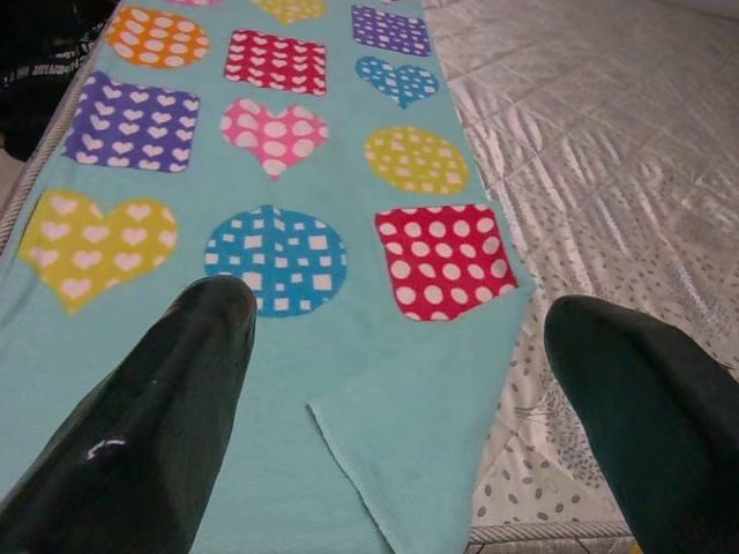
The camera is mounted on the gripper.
Please tell me the depth of the surface at 278,353 as seen from the camera.
(1) 74.3 cm (2) 150.3 cm (3) 36.8 cm (4) 303.8 cm
Answer: (3) 36.8 cm
Please tell me the depth of the surface at 514,532 as seen from the camera.
(1) 56.8 cm (2) 97.5 cm (3) 33.1 cm
Answer: (3) 33.1 cm
Please tell me the depth of the surface at 497,403 as seen from the camera.
(1) 19.7 cm (2) 75.2 cm (3) 38.5 cm (4) 146.9 cm
Answer: (3) 38.5 cm
Please tell me the depth of the surface at 644,449 as seen from the camera.
(1) 7.1 cm (2) 3.4 cm
Answer: (1) 7.1 cm
Please tell me the depth of the surface at 465,40 as seen from the camera.
(1) 84.0 cm (2) 162.8 cm
Answer: (1) 84.0 cm
Please tell me the depth of the surface at 319,485 as seen from the camera.
(1) 21.7 cm (2) 31.1 cm
Answer: (2) 31.1 cm
How far apart are the surface at 465,40 and the surface at 514,532 in real space, point to point?
(1) 79.3 cm (2) 122.4 cm (3) 33.2 cm (4) 51.3 cm
Answer: (1) 79.3 cm
How far from the camera would you say the surface at 172,420 is?
(1) 10.1 cm (2) 16.4 cm (3) 6.2 cm (4) 26.5 cm
Answer: (3) 6.2 cm
